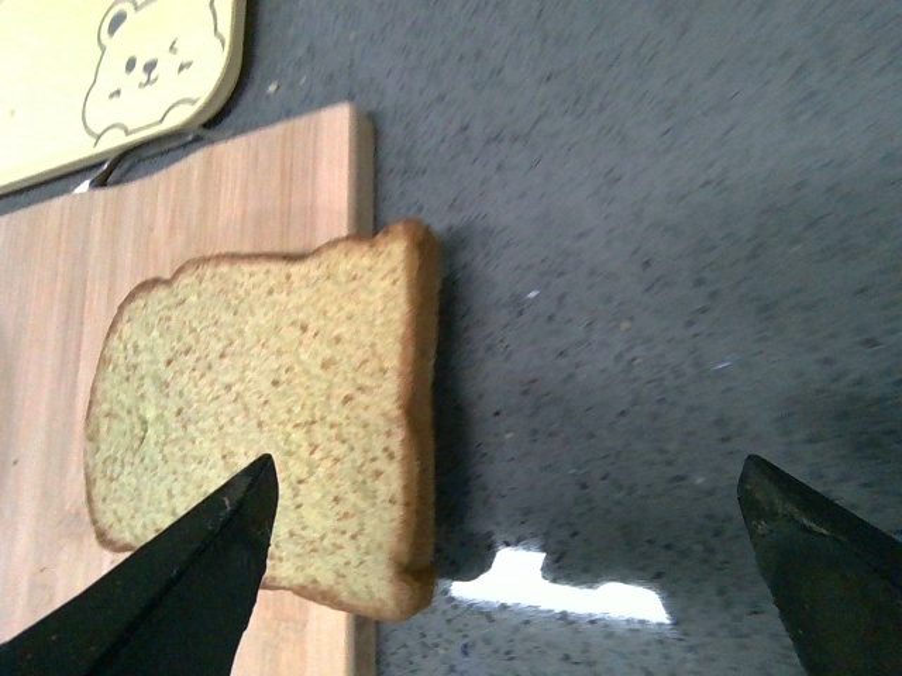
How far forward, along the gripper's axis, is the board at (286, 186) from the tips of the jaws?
It's 14.3 centimetres.
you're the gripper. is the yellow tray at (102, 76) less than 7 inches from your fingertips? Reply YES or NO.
NO.
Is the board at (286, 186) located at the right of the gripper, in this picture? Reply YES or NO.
NO.
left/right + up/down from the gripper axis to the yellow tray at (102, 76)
Move the gripper 20.2 centimetres left and 4.4 centimetres up.
